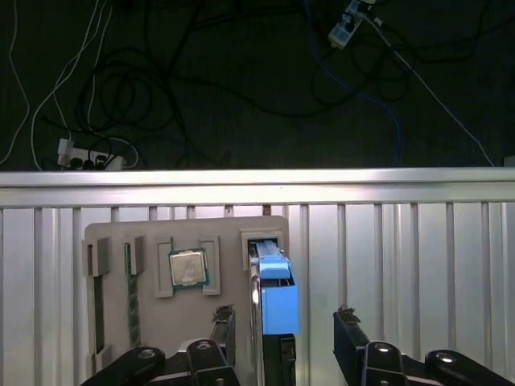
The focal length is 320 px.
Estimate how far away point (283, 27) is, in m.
1.163
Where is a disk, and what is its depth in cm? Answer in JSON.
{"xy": [272, 289], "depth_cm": 17.6}
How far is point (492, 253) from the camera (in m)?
0.344
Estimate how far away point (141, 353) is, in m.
0.101
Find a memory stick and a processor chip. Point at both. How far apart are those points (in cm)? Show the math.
Memory stick: at (129, 293), depth ≈ 30.3 cm
Processor chip: at (186, 267), depth ≈ 31.2 cm
Offset in the image plane ≈ 5.7 cm
Depth offset = 31.2 − 30.3 = 0.9 cm
Distance = √(offset in the image plane² + depth offset²) = √(5.7² + 0.9²) = 5.8 cm
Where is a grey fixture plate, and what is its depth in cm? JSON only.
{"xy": [108, 234], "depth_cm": 31.9}
